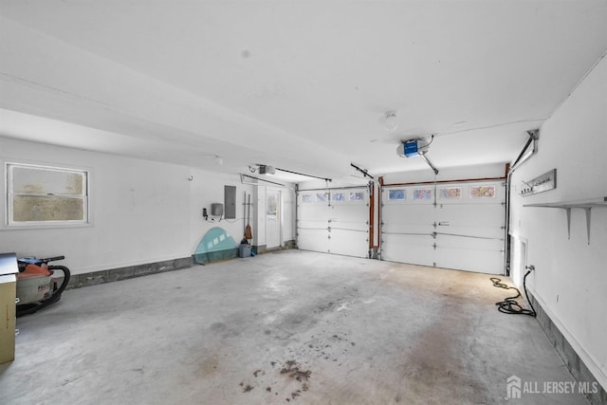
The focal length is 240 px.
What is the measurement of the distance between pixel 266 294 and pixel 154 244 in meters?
2.93

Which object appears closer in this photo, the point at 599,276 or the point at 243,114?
the point at 599,276

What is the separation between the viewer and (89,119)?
219 cm

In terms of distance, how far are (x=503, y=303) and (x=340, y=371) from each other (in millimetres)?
3109

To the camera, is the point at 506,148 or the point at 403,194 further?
the point at 403,194

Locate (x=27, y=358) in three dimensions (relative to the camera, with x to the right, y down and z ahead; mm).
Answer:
(-2503, 1422, 2199)

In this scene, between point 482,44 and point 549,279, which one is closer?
point 482,44

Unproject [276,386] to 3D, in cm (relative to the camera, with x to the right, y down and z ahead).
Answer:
(-21, 143, 188)

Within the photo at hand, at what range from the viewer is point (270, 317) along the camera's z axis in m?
3.11

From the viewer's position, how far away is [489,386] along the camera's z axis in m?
1.92

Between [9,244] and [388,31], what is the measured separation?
5.61m

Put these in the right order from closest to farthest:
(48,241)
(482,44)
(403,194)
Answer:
(482,44) < (48,241) < (403,194)

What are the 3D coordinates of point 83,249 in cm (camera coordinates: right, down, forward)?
(-388, 84, 427)

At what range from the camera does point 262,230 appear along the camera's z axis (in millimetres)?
7660

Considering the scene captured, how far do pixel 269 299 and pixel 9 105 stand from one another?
3426mm

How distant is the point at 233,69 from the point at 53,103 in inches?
55.7

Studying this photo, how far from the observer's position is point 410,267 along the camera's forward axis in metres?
6.00

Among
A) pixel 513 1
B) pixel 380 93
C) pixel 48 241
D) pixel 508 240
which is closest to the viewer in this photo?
pixel 513 1

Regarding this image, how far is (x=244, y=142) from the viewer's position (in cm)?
294

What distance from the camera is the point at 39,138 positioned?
3596 millimetres

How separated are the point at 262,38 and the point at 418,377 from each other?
2.82m

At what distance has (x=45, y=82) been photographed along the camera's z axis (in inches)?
65.2

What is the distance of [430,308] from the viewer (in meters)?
3.43
